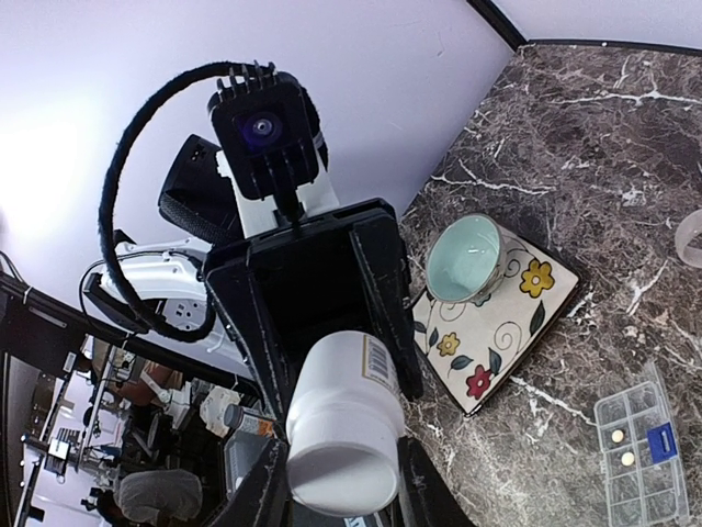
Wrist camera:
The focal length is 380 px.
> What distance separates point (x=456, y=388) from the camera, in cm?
approx. 43.1 cm
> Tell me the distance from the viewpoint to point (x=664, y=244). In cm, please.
approx. 28.9 cm
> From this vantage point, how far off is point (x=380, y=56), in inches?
approx. 24.9 in
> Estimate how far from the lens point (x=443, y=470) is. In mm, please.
approx. 402 mm
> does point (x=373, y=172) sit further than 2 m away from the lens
no
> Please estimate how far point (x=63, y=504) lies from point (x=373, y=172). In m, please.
approx. 3.901 m
